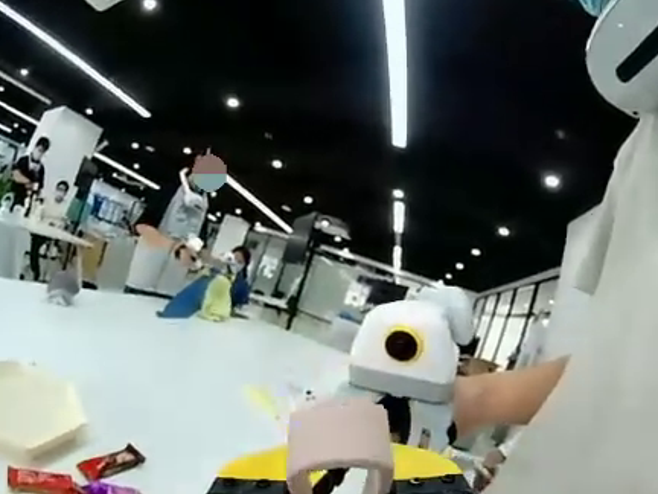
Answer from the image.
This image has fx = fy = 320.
Looking through the camera, the spot at (443,139) is about 2.92 metres away.
Going straight from the spot at (389,182) to the spot at (443,139) covers 1.33 metres.
The picture puts the spot at (422,189) at a depth of 4.04 metres.
Given the spot at (520,133) and the spot at (436,179), the farther one from the lens is the spot at (436,179).
Comparing the spot at (378,89) with the spot at (520,234), the nearer to the camera is the spot at (378,89).
